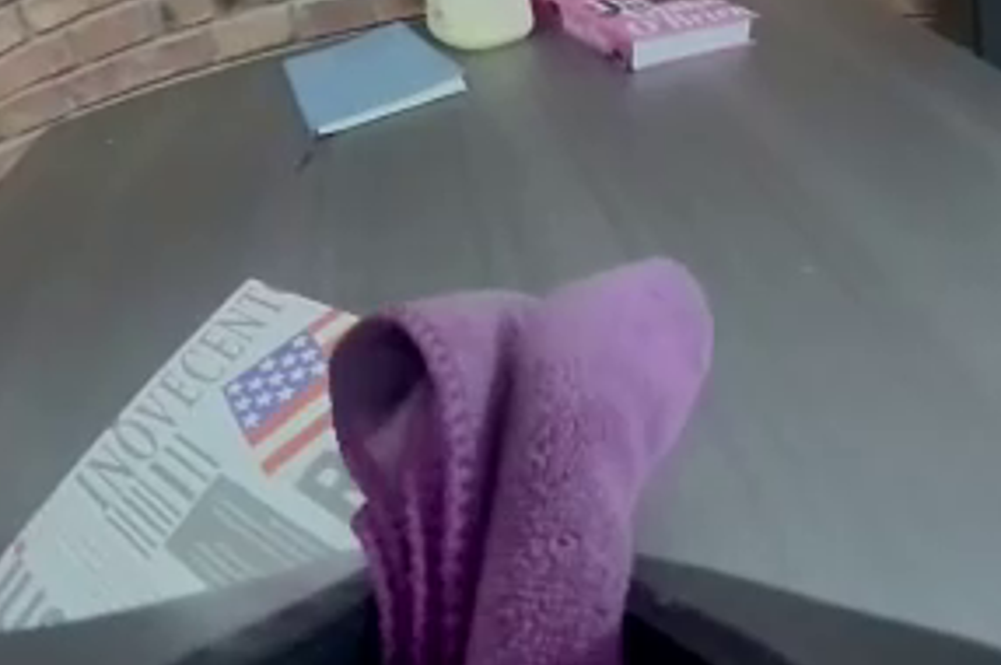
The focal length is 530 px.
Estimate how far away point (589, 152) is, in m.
0.37
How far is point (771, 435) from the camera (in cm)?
20.7
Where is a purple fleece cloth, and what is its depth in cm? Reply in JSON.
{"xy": [502, 428], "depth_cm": 8.7}
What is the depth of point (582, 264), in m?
0.29
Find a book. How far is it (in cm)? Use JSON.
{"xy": [362, 78], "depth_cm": 50.0}
